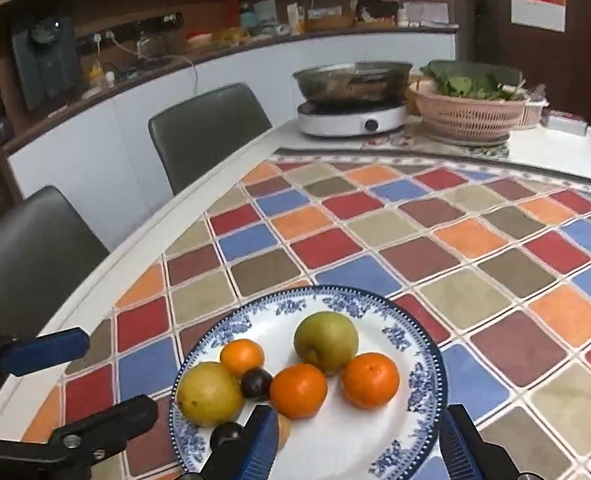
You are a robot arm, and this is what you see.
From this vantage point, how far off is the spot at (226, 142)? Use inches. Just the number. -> 37.1
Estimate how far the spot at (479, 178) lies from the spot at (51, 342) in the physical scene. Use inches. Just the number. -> 22.2
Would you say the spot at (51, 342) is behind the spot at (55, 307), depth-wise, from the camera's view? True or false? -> False.
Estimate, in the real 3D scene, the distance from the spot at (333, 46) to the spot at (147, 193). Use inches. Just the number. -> 47.8
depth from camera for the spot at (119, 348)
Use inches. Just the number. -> 13.6
